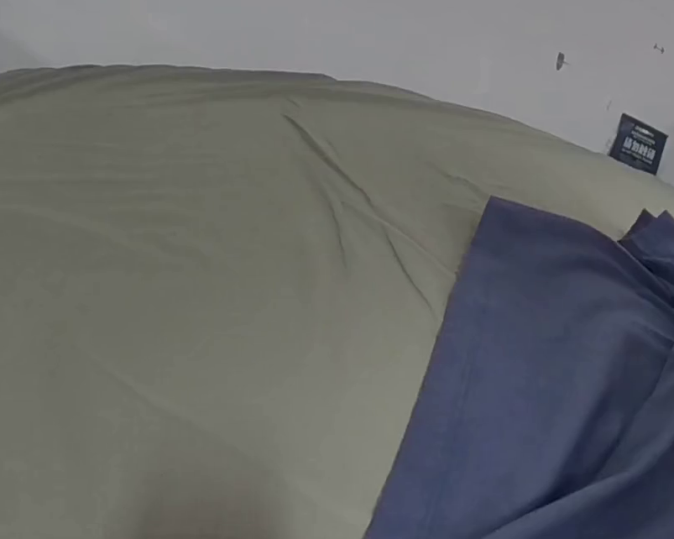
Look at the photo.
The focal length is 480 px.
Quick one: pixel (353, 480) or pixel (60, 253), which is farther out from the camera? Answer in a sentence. My answer is pixel (60, 253).
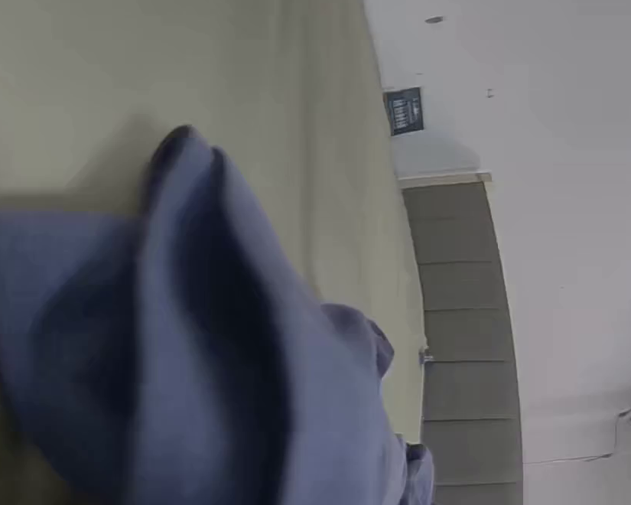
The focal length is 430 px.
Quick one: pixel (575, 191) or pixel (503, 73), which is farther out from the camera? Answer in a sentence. My answer is pixel (575, 191).
